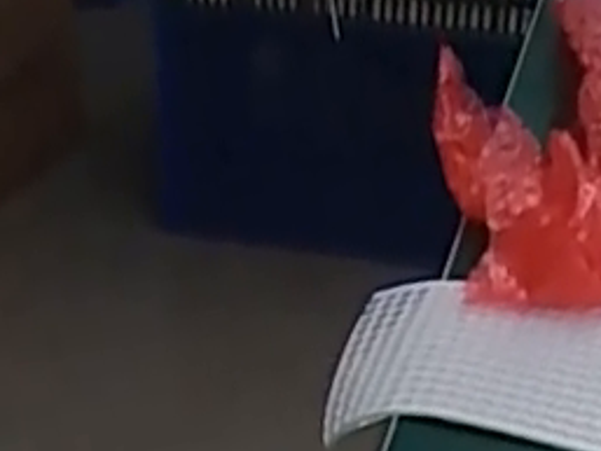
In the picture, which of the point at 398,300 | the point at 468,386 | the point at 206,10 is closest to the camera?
the point at 468,386

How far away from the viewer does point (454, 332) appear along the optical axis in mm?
692

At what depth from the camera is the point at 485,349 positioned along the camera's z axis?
675mm

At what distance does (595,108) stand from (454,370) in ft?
0.685

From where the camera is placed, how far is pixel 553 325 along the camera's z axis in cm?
68.5

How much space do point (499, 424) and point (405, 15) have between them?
52.07 inches

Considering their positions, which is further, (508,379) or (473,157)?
(473,157)

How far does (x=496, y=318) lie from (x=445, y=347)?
0.104 ft

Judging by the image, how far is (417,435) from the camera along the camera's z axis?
2.025 feet

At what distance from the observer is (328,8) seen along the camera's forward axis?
188.5cm

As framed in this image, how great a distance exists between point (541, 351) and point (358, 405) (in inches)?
3.98

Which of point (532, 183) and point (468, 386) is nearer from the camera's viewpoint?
point (468, 386)

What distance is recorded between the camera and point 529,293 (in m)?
0.689

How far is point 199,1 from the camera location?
6.240 feet

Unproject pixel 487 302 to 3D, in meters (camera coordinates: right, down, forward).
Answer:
(0.096, 0.040, 0.701)

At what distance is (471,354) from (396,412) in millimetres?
65

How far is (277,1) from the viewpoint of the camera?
1.935 m

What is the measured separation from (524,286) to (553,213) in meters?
0.041

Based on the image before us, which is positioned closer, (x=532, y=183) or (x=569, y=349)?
(x=569, y=349)

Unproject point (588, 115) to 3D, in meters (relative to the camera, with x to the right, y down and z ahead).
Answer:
(0.166, -0.063, 0.784)

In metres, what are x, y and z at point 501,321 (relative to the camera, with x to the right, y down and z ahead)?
(0.102, 0.049, 0.690)

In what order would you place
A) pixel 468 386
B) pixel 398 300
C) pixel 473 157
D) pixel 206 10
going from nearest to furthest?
pixel 468 386 < pixel 398 300 < pixel 473 157 < pixel 206 10

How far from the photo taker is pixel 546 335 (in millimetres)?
682
